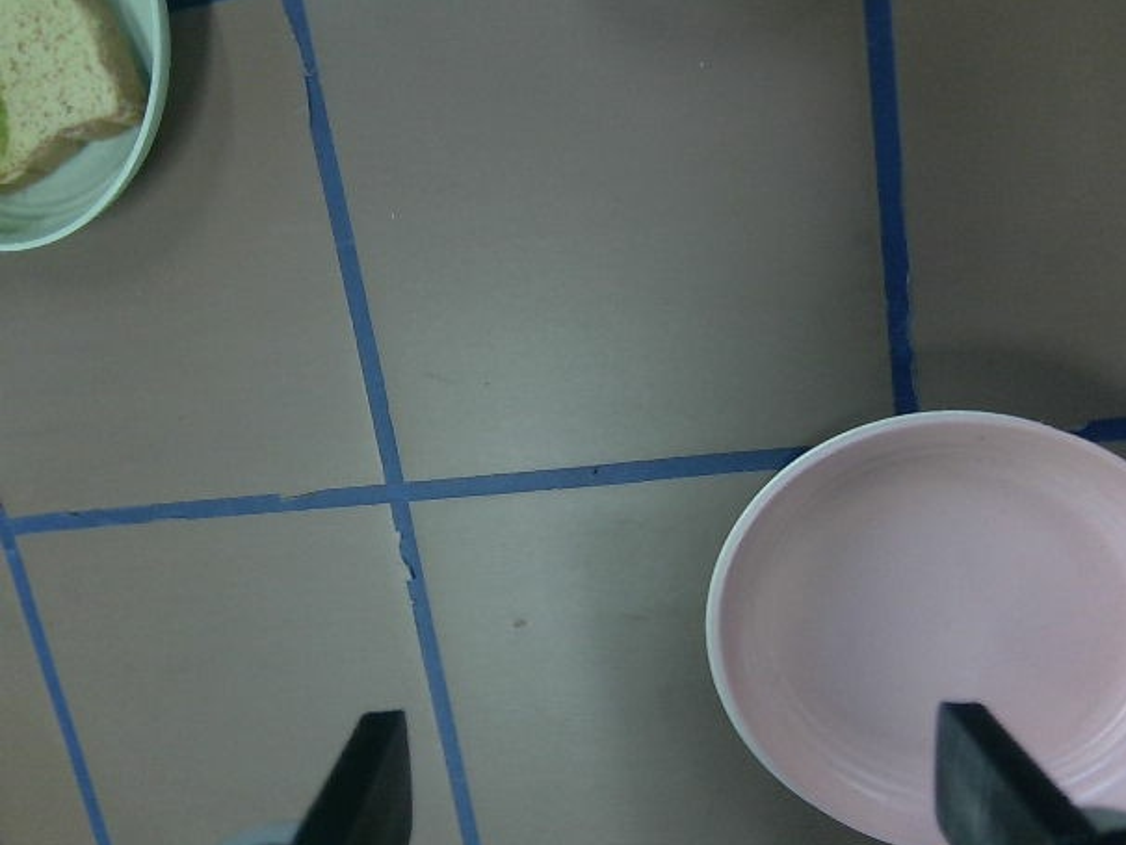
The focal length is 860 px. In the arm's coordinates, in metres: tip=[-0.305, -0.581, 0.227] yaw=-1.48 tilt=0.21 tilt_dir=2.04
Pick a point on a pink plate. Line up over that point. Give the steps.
Pink plate: pixel (948, 554)
Spot straight below the gripper: (731, 444)
Gap right in the picture ≈ 0.094 m
Gap up in the picture ≈ -0.046 m
Picture right, in the arm's axes = (cos(yaw), sin(yaw)) = (cos(-1.48), sin(-1.48)) = (0.091, -0.996)
Picture up, in the arm's axes = (-sin(yaw), cos(yaw)) = (0.996, 0.091)
Move = gap right × picture right + gap up × picture up = 0.094 × (0.091, -0.996) + (-0.046) × (0.996, 0.091) = (-0.037, -0.098) m
Goal = tip + move = (-0.305, -0.581) + (-0.037, -0.098) = (-0.342, -0.679) m
Distance to move = √((-0.037)² + (-0.098)²) = 0.105 m
Already lined up (within 0.02 m)? 0.105 ≥ 0.02, so no
